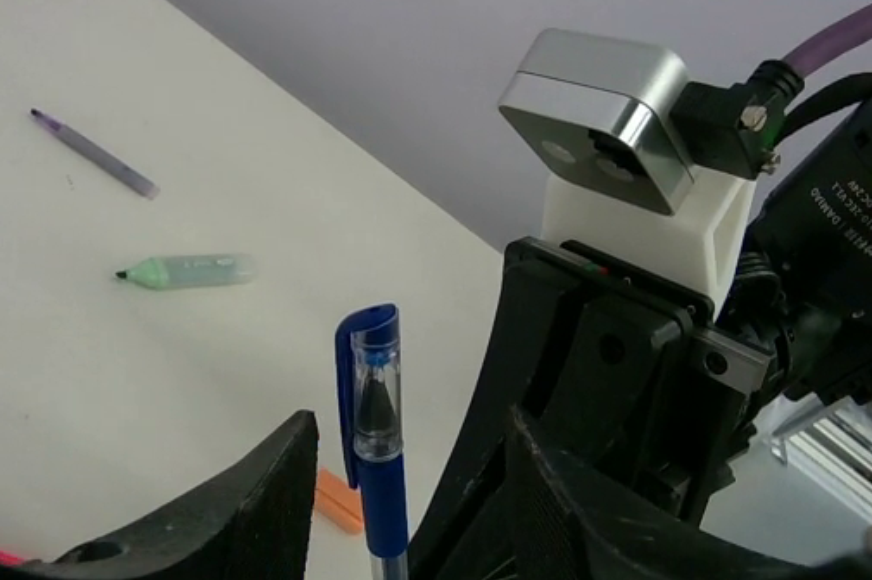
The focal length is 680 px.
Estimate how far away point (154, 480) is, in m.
0.38
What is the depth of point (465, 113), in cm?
72.4
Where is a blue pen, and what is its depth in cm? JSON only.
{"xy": [366, 337], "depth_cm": 13.2}
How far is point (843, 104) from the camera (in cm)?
20.5
